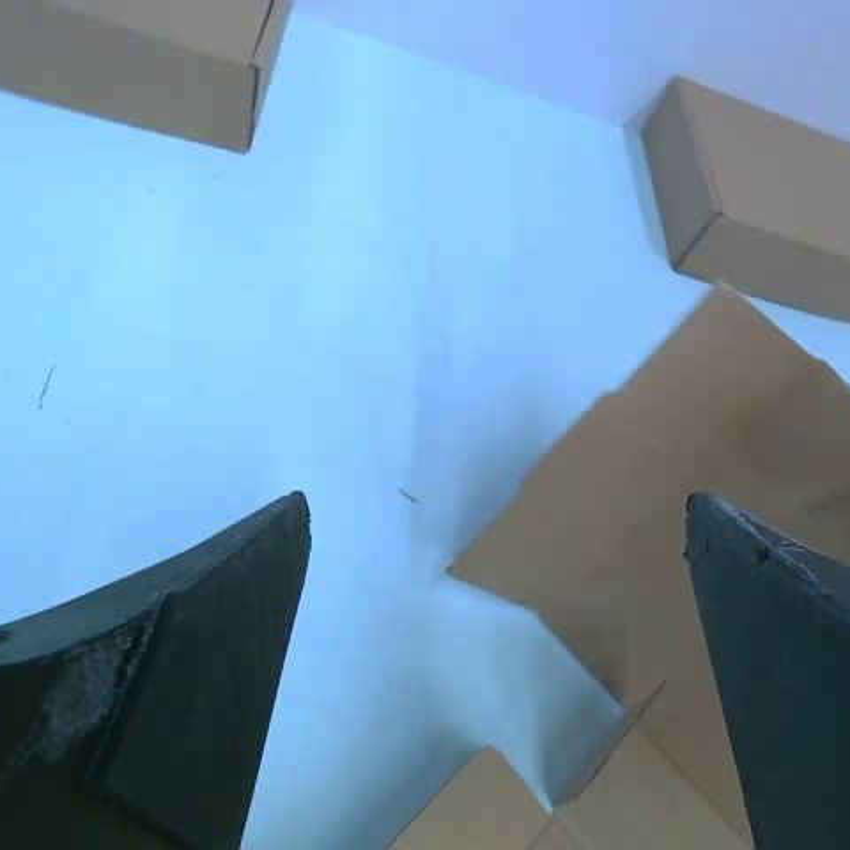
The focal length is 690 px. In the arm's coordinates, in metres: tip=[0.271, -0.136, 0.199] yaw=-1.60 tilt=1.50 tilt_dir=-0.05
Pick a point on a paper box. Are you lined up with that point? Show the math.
Paper box: at (762, 479)
Going straight down, the gripper lands at: (332, 712)
Error right in the picture: about 0.148 m
Error up in the picture: about 0.079 m
Picture right, in the arm's axes = (cos(yaw), sin(yaw)) = (cos(-1.60), sin(-1.60)) = (-0.029, -1.000)
Picture up, in the arm's axes = (-sin(yaw), cos(yaw)) = (1.000, -0.029)
Move = error right * picture right + error up * picture up = 0.148 * (-0.029, -1.000) + 0.079 * (1.000, -0.029) = (0.075, -0.150) m
Goal = tip + move = (0.271, -0.136) + (0.075, -0.150) = (0.346, -0.286) m
Length of the move = sqrt(0.075^2 + (-0.150)^2) = 0.168 m
Lined up (within 0.02 m)? 0.168 >= 0.02, so no
